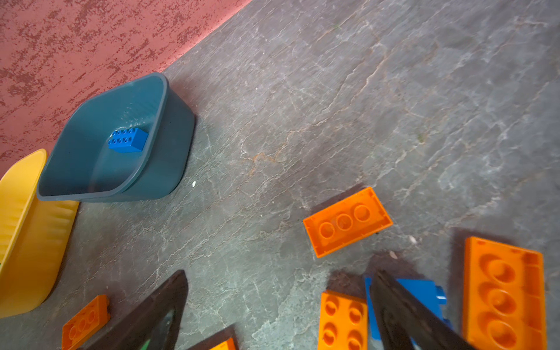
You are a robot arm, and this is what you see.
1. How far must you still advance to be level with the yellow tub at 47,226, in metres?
0.174 m
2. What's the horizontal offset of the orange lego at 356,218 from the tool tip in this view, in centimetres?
right by 6.8 cm
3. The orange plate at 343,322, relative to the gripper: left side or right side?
right
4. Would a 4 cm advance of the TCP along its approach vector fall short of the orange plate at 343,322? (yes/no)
no
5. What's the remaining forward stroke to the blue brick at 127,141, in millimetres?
241 mm
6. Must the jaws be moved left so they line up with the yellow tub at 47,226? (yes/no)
yes
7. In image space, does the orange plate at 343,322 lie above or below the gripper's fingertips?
below
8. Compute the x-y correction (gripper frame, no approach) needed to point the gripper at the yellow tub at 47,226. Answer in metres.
left by 0.348 m, down by 0.121 m
